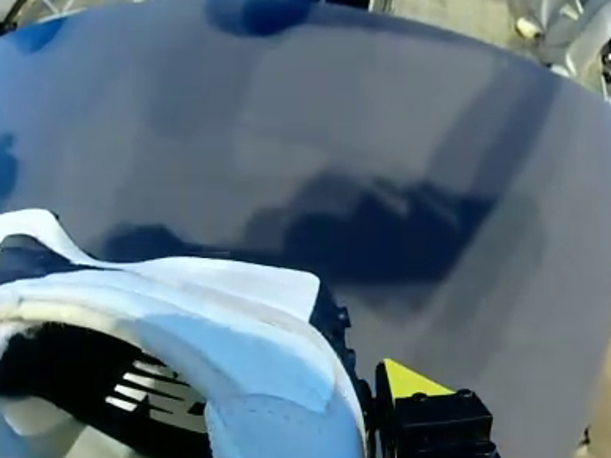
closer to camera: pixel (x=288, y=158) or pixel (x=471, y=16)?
pixel (x=288, y=158)

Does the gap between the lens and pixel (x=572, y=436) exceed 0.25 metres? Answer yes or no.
yes

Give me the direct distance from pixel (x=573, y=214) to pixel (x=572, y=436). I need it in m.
0.374 metres

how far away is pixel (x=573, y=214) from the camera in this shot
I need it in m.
0.354 metres

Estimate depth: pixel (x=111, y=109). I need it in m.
0.364 metres

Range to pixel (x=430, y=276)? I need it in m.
0.349 metres

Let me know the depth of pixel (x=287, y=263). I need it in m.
0.350 metres

